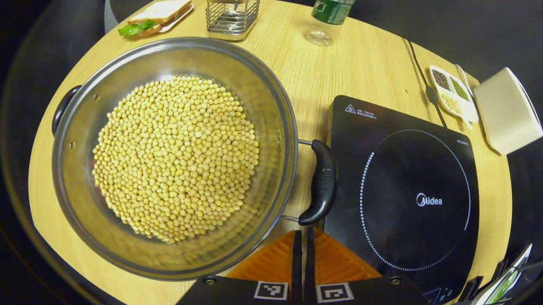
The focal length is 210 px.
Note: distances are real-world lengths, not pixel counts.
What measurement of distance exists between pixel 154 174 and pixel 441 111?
48.5 cm

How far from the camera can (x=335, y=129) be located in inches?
8.10

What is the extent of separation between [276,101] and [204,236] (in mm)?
164

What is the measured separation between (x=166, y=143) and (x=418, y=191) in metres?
0.293

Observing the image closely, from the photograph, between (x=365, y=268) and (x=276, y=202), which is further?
(x=276, y=202)

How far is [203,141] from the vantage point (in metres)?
0.216

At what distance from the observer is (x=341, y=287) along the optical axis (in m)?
0.068

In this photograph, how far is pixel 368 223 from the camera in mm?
170

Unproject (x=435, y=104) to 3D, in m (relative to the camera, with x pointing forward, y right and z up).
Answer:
(0.276, 0.302, 0.098)

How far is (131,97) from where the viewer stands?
8.35 inches

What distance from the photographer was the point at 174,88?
0.747 feet

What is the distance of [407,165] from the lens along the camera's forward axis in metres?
0.194

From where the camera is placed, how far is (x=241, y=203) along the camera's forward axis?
193 mm

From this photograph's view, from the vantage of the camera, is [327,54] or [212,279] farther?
[327,54]

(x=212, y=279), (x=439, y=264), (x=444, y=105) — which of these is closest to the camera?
(x=212, y=279)

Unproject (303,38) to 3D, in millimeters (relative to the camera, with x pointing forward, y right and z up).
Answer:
(327, 54, 247)

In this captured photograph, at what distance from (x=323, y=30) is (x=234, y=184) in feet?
1.040

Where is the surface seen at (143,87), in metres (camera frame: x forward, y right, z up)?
(0.220, -0.176, 0.092)

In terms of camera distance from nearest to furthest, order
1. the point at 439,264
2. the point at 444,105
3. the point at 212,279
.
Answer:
the point at 212,279 → the point at 439,264 → the point at 444,105

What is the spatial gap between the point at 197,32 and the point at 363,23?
0.413 meters

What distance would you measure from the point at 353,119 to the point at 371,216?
123mm

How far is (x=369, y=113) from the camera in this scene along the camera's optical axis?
0.712 ft

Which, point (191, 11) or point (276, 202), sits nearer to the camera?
point (276, 202)
